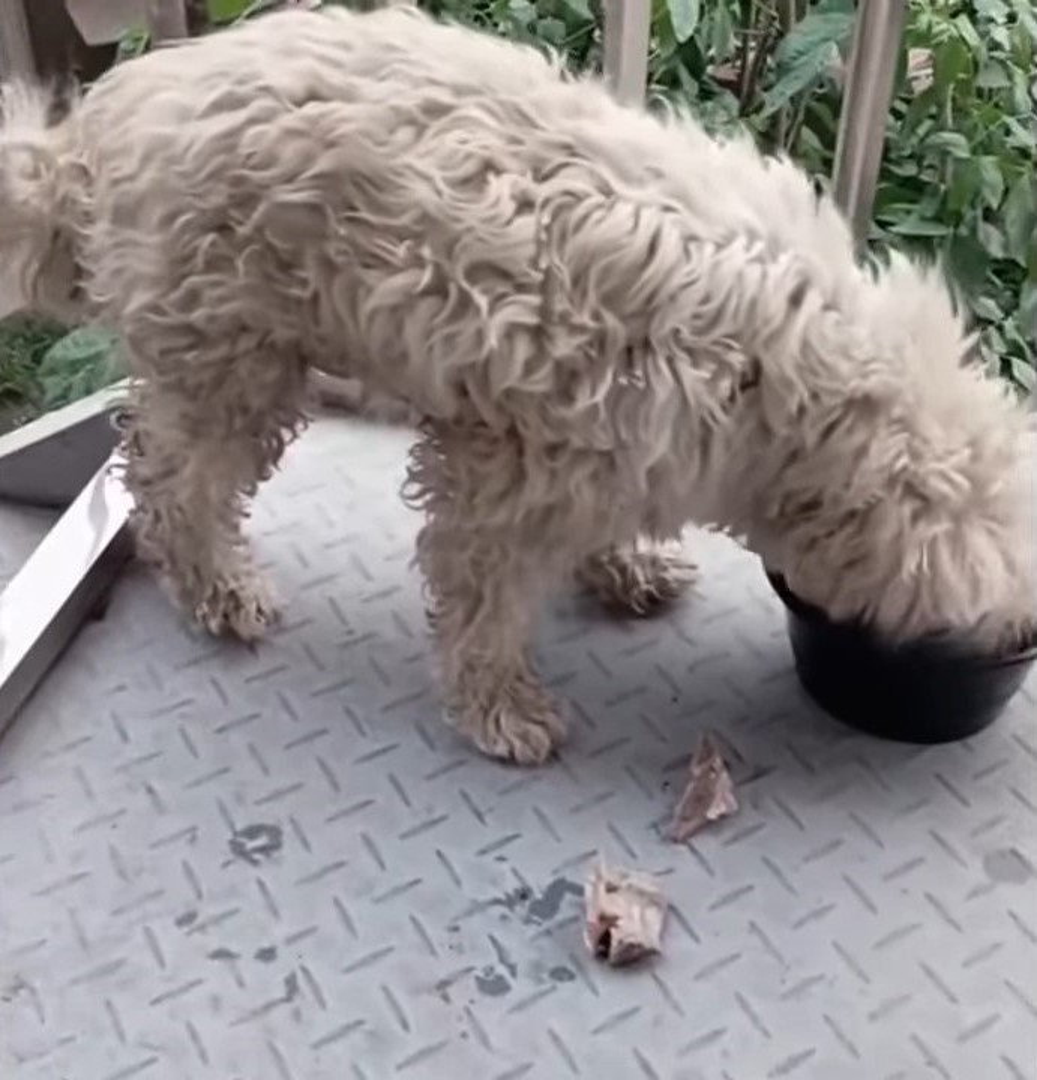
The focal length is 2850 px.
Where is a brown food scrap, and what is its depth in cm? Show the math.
Pixel: (704, 792)
Edge pixels: (688, 839), (715, 740)
Size in pixels = sqrt((715 - 688)^2 + (839 - 740)^2) = 103 px
Physical size ≈ 6.2 cm
Depth = focal length * physical size / size in pixels = 2850 * 6.2 / 103 = 171.6 cm
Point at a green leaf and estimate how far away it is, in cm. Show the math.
Pixel: (806, 56)
Edge pixels: (763, 113), (839, 12)
Size in pixels = sqrt((839 - 763)^2 + (113 - 12)^2) = 126 px
Physical size ≈ 8.9 cm
Depth = focal length * physical size / size in pixels = 2850 * 8.9 / 126 = 201.3 cm
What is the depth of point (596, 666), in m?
1.82
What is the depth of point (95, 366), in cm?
197.2
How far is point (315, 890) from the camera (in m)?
1.67
